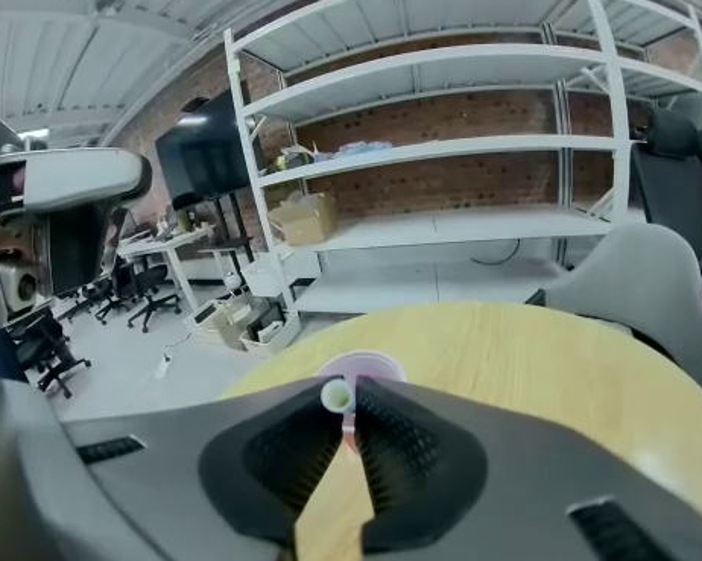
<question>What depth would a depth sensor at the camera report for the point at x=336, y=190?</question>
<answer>155 cm</answer>
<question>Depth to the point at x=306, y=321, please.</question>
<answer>149 cm</answer>
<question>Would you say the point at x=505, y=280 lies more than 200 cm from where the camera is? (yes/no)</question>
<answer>no</answer>
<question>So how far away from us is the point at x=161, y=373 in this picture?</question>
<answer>119 cm</answer>
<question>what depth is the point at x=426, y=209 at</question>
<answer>147 cm</answer>
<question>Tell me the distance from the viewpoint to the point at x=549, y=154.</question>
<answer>104 cm</answer>
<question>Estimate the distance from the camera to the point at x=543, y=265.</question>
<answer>121 cm</answer>
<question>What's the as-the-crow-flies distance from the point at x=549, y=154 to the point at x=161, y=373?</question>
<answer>283 cm</answer>
